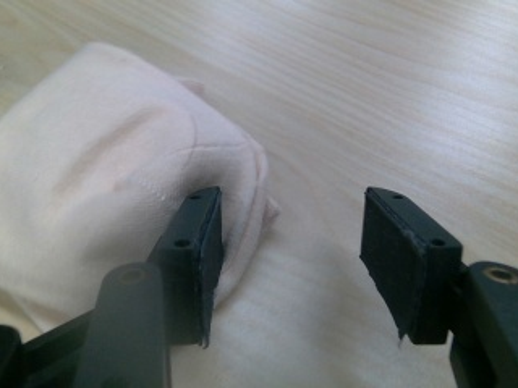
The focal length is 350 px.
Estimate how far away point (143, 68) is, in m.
0.101
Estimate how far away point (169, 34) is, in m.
0.179
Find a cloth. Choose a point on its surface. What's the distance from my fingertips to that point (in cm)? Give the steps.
Where the fingertips would meet: pixel (289, 220), depth ≈ 11.2 cm
Cloth: pixel (49, 207), depth ≈ 7.7 cm
Ahead = object depth − fingertip depth = 7.7 − 11.2 = -3.5 cm
Right of the fingertips ≈ -5.6 cm
Down from the fingertips ≈ -0.5 cm
Straight-line distance = √(ahead² + right² + down²) = √((-3.5)² + (-5.6)² + (-0.5)²) = 6.6 cm
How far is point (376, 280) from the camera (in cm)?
9.3
